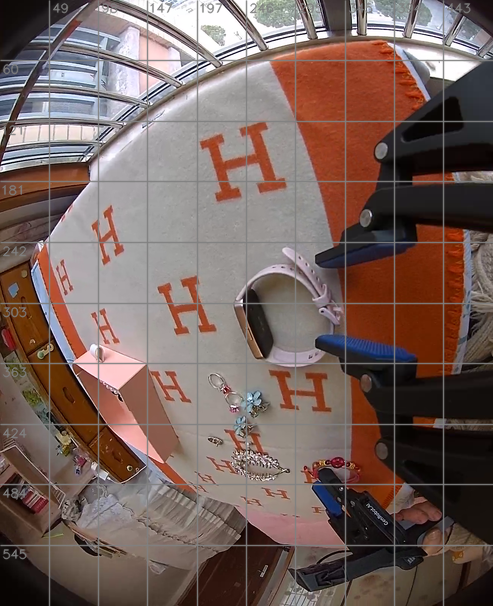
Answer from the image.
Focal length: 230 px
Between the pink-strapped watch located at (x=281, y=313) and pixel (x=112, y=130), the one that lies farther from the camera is pixel (x=112, y=130).
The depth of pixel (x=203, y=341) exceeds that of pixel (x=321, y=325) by 4.0 cm.
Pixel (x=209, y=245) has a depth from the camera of 15.1 cm.
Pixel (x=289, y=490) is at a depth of 27.2 cm.
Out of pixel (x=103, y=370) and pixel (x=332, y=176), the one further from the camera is pixel (x=103, y=370).
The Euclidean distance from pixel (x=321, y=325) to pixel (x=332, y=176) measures 9.3 cm.
